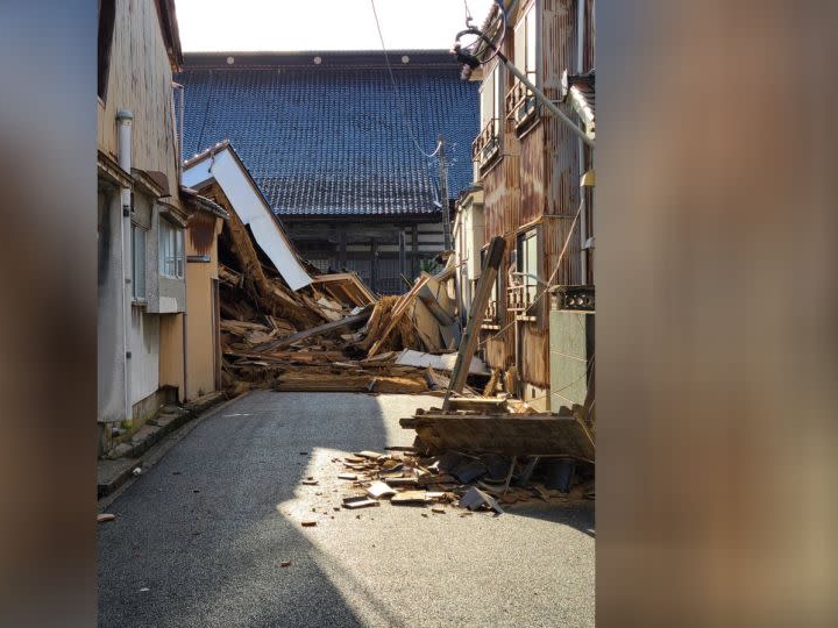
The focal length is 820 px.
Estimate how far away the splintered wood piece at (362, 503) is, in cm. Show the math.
Endpoints: (341, 506), (379, 501)
Actual span ≈ 37.3 cm
Span in the image = √((379 − 341)² + (506 − 501)²) = 38 px
Distance = focal length × actual span ÷ span in the image = 820 × 37.3 ÷ 38 = 804.9 cm
